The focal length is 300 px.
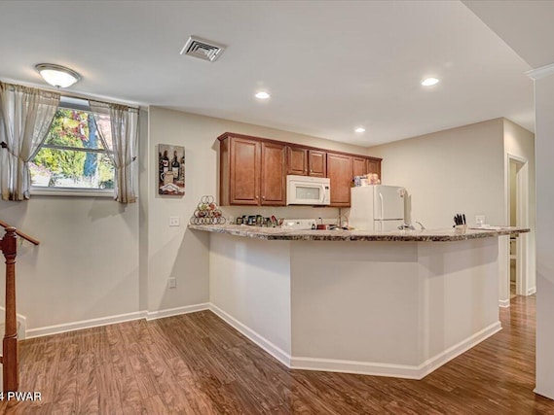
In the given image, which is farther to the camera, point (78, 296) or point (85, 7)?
point (78, 296)

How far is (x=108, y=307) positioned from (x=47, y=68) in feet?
8.24

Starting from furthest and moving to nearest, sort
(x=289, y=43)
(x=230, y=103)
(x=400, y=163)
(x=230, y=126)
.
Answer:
(x=400, y=163), (x=230, y=126), (x=230, y=103), (x=289, y=43)

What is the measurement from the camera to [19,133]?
2994 millimetres

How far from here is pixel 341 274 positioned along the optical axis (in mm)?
2375

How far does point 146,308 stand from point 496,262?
3.97m

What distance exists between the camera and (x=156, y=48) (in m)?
2.39

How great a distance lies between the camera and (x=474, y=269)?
2824 millimetres

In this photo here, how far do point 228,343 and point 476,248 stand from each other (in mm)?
2525

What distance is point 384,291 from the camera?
7.58 feet

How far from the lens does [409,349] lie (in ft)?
7.42

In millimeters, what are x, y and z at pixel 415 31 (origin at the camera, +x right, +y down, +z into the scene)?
(982, -1251, 2134)

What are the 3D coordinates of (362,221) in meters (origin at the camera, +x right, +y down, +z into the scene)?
(1.44, 0.23, 5.06)

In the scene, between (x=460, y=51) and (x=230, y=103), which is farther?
(x=230, y=103)

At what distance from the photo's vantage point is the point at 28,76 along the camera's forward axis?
287 cm

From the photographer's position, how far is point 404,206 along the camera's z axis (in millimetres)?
5196

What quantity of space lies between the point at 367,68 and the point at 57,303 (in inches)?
154

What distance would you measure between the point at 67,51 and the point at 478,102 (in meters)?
4.15

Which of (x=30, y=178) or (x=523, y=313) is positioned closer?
(x=30, y=178)

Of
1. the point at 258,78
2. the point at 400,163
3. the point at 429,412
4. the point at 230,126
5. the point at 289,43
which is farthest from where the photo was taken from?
the point at 400,163

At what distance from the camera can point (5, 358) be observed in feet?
6.88

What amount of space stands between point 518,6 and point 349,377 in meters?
2.51

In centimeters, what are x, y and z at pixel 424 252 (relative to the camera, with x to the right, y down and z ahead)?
(112, 34, 228)
